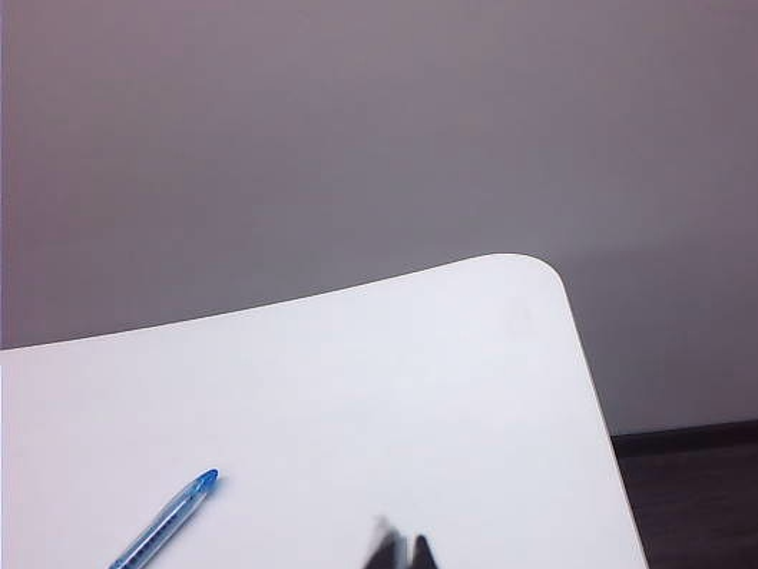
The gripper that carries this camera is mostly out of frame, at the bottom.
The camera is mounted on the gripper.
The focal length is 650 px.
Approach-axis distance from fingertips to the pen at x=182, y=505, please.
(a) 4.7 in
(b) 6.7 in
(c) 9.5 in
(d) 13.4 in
(b) 6.7 in
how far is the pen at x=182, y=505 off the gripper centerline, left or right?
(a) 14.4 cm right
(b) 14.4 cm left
(b) 14.4 cm left
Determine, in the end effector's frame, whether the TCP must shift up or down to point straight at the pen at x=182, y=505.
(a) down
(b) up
(a) down
